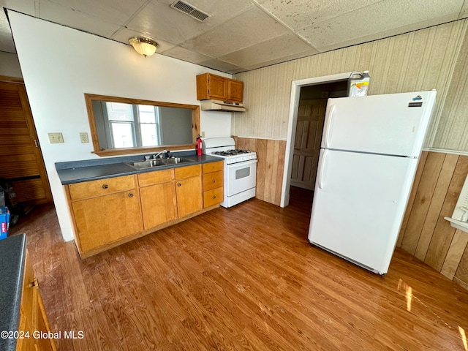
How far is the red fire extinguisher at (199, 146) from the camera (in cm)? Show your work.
Opposite edges: (199, 135), (199, 155)
True span ≈ 35.9 cm
Span in the image = 155 - 135 = 20 px
Focal length ≈ 190 px
Depth = focal length * true span / span in the image = 190 * 35.9 / 20 = 341.1 cm
